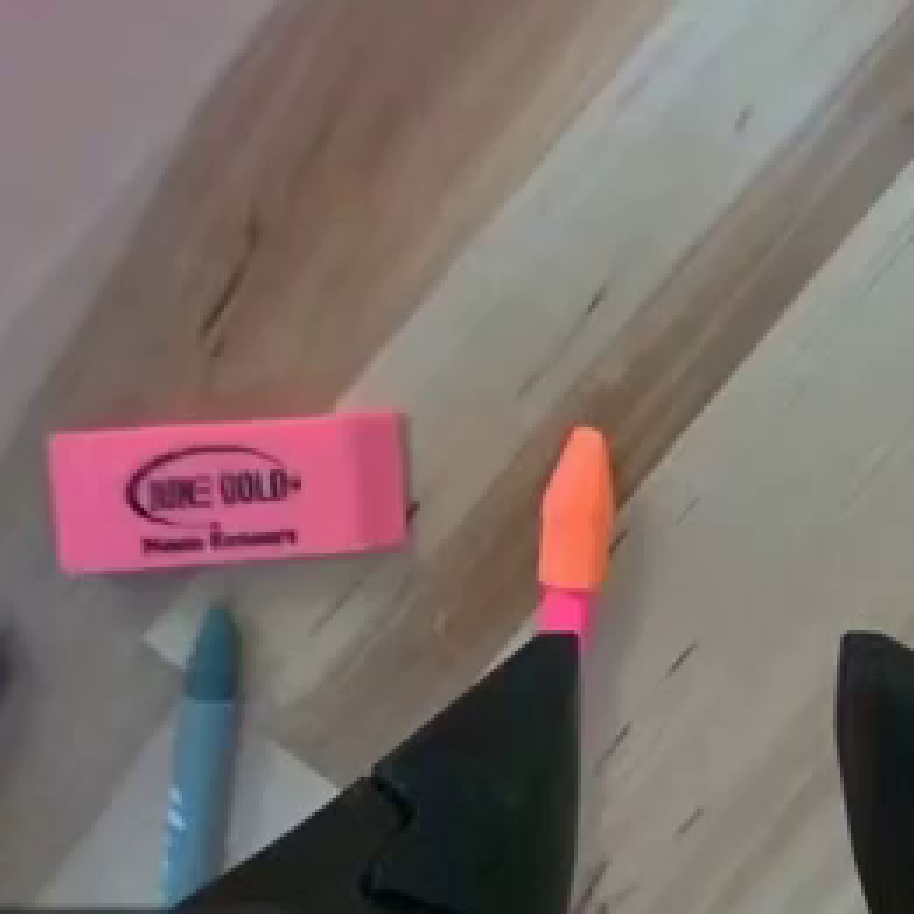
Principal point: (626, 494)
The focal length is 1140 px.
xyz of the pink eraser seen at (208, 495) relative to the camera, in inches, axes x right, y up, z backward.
[-2.4, 0.0, -6.6]
